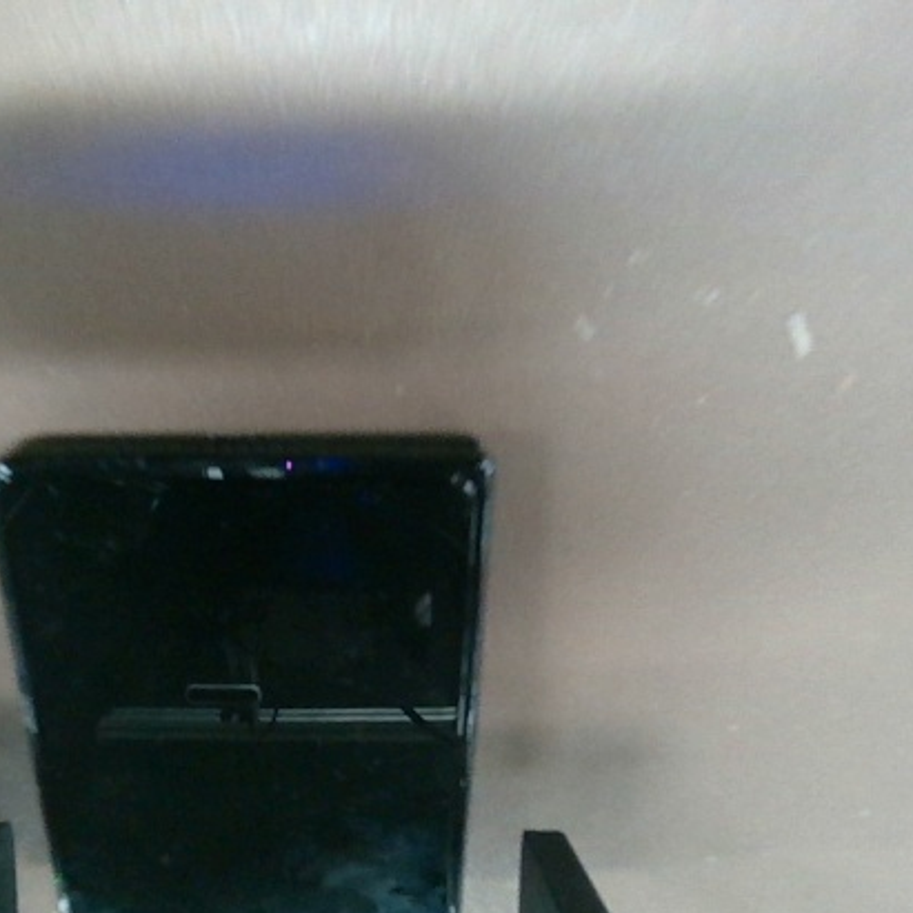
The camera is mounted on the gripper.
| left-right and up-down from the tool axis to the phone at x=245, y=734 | Left 0.3 cm / up 3.4 cm. |
